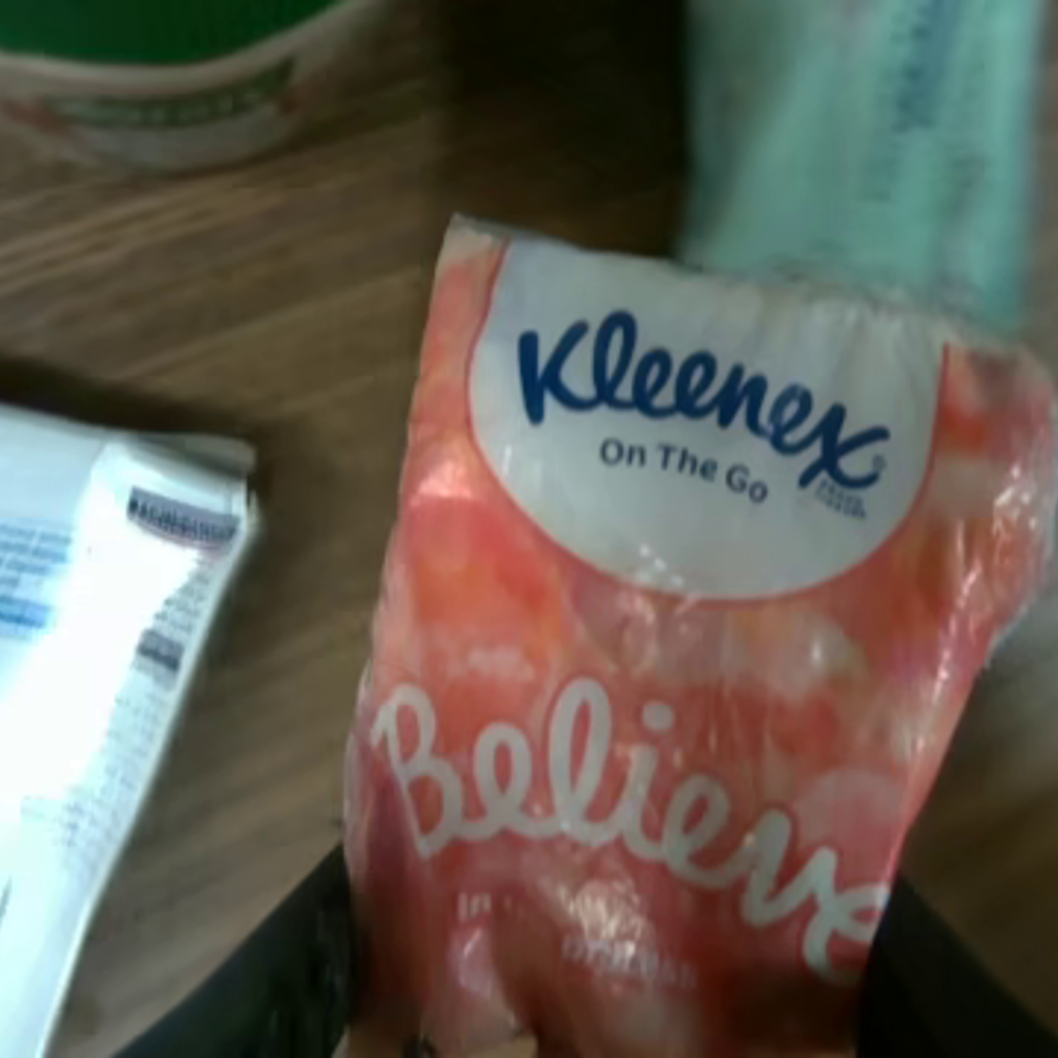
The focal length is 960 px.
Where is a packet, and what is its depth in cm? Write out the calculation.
Position in the image: (721, 533)
Edges: (374, 623), (949, 729)
Apparent size = √((949 − 374)² + (729 − 623)²) = 585 px
Actual size ≈ 4.8 cm
Depth = focal length × actual size ÷ apparent size = 960 × 4.8 ÷ 585 = 7.9 cm
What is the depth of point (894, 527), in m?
0.075
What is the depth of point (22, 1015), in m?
0.152
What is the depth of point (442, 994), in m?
0.074
